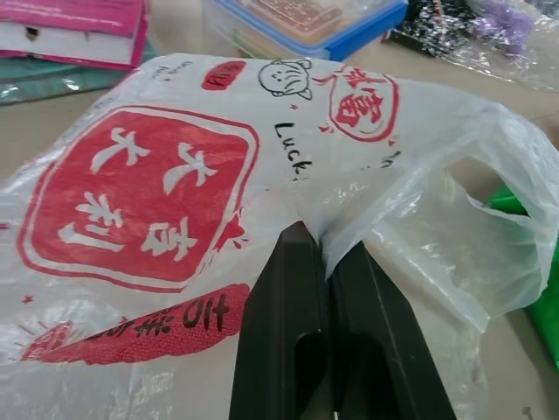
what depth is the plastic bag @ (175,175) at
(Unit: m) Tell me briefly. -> 0.138 meters.
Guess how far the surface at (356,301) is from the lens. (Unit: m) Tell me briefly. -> Estimated at 0.063 meters.
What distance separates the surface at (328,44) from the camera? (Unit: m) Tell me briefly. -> Somewhere near 0.286 meters.
